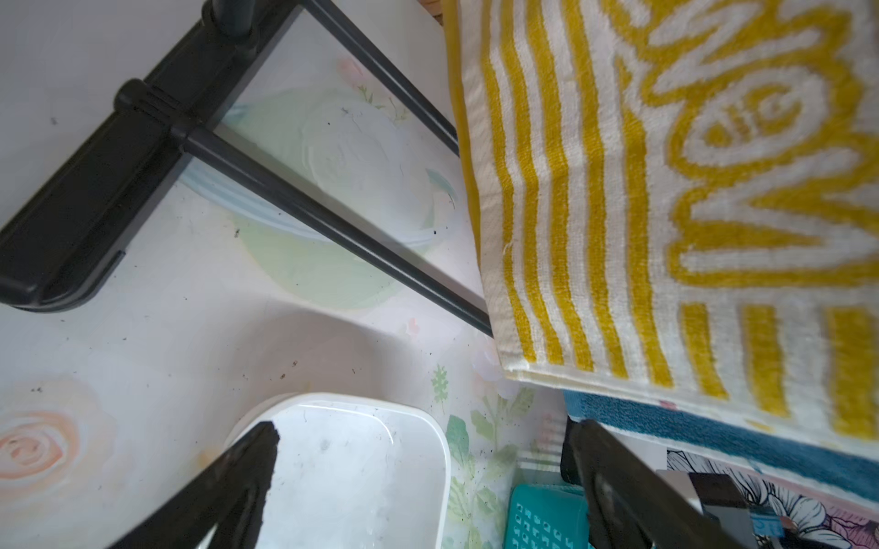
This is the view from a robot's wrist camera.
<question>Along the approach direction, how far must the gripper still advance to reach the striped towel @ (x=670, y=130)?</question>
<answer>About 45 mm.</answer>
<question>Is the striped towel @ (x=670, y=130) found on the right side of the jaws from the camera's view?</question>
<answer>Yes.</answer>
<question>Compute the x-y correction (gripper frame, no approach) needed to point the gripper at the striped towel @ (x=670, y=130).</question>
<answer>Right by 77 mm; up by 80 mm.</answer>
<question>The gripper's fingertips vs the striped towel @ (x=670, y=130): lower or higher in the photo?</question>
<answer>Lower.</answer>
